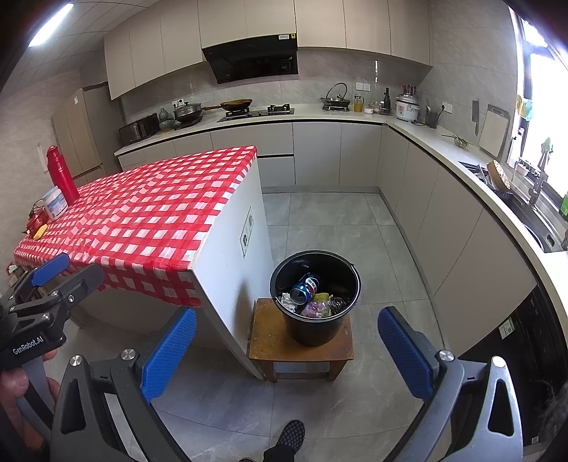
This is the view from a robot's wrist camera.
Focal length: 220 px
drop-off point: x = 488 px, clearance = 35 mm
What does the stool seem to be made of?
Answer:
Wood
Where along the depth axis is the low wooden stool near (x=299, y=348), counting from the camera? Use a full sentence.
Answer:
The low wooden stool near (x=299, y=348) appears at a camera distance of 68.1 cm.
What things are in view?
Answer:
Cabinets, range hood, stove, sink, checkered tablecloth, bin, stool, gripper arms
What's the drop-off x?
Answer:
The drop-off x is 488 px.
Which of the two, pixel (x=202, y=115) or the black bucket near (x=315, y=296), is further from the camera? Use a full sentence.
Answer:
From the camera's viewpoint, the farther of pixel (x=202, y=115) and the black bucket near (x=315, y=296) is pixel (x=202, y=115).
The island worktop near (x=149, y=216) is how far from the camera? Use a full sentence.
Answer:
The camera is separated from the island worktop near (x=149, y=216) by 51.6 cm.
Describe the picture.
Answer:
A kitchen with pale cabinets and a red-and-white checkered tablecloth, with a black bin of trash on a wooden stool and black-and-blue grippers in the foreground.
